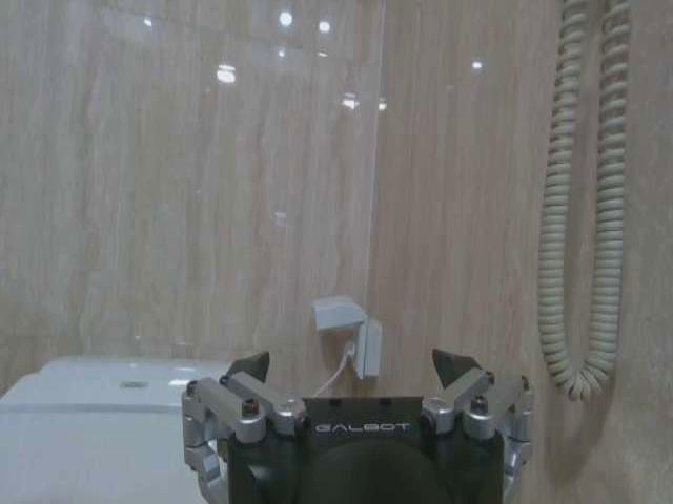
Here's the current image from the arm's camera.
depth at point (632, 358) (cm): 24.8
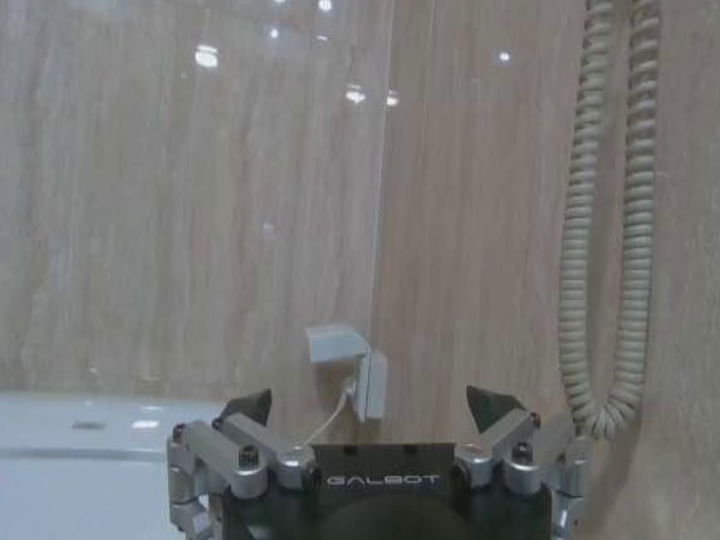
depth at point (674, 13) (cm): 27.8
